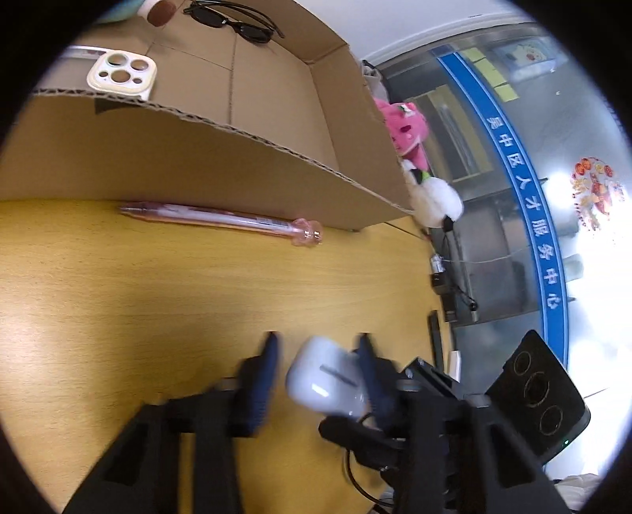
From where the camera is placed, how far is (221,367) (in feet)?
0.429

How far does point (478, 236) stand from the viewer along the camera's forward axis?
2.229 ft

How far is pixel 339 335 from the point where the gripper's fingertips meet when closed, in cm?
10.5

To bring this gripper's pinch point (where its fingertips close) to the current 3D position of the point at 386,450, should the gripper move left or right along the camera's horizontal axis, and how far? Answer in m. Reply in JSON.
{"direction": "right", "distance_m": 0.033}

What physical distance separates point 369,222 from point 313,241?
0.079 metres

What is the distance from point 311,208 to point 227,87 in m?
0.150

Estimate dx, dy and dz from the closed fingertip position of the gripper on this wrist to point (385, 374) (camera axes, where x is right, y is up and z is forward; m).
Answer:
(0.026, -0.004, -0.045)

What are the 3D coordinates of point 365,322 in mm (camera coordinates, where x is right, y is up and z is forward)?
(56, -57, 274)

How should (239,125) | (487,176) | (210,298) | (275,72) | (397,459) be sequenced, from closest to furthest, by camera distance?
1. (397,459)
2. (210,298)
3. (239,125)
4. (275,72)
5. (487,176)

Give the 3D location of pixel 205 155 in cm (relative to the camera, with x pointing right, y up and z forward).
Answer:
(-4.4, 4.6, 8.0)

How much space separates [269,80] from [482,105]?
2.757ft

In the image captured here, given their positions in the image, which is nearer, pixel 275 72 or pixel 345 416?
pixel 345 416

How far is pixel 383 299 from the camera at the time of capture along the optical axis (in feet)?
1.076

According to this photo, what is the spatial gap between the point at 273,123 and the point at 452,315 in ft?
2.276

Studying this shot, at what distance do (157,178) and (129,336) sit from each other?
7.8cm

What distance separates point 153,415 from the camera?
5.6cm

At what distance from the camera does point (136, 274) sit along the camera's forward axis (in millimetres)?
102

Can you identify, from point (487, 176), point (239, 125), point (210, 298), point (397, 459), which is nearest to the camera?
point (397, 459)

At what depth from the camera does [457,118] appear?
0.662 metres

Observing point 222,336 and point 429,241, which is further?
point 429,241

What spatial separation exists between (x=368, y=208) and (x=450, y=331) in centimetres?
69.1

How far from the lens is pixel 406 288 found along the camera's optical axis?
1.379 ft

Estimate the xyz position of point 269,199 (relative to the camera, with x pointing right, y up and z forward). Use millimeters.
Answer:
(-30, 46, 145)

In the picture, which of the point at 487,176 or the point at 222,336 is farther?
the point at 487,176

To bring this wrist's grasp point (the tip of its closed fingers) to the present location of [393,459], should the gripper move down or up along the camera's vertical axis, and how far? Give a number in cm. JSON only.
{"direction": "down", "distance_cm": 5.4}

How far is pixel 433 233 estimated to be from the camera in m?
0.705

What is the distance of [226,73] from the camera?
170 mm
